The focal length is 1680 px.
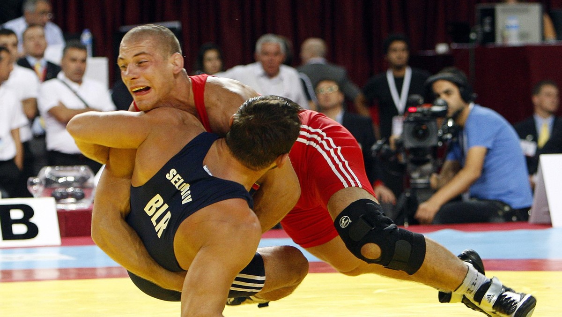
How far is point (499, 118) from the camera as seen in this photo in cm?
1175

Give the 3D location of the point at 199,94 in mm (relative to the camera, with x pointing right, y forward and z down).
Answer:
(-283, 5824, -223)

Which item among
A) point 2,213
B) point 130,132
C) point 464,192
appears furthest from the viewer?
point 464,192

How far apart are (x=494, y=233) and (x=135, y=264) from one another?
5.68 metres

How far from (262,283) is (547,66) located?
9.79 m

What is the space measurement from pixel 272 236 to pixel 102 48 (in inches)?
304

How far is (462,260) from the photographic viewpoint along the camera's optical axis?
610 cm

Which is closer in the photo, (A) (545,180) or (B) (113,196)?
(B) (113,196)

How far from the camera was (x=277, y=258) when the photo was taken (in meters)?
6.00

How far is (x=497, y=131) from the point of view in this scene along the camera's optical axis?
11695 millimetres

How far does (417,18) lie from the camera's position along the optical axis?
64.2 ft

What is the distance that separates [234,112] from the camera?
5.59 meters

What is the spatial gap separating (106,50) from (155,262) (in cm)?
1331

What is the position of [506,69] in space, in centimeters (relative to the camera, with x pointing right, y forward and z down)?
(205, 1526, -80)

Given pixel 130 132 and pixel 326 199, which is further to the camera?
pixel 326 199

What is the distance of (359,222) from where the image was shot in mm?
5641

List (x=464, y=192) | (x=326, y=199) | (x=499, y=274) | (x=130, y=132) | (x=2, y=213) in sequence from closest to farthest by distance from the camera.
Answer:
(x=130, y=132), (x=326, y=199), (x=499, y=274), (x=2, y=213), (x=464, y=192)

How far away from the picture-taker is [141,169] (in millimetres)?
5078

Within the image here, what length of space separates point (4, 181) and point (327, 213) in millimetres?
6242

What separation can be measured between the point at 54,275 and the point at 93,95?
480cm

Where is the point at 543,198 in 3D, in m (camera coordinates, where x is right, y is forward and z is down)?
(1.78, 11.41, 0.27)

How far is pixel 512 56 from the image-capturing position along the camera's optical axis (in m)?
15.2

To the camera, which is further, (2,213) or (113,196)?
(2,213)
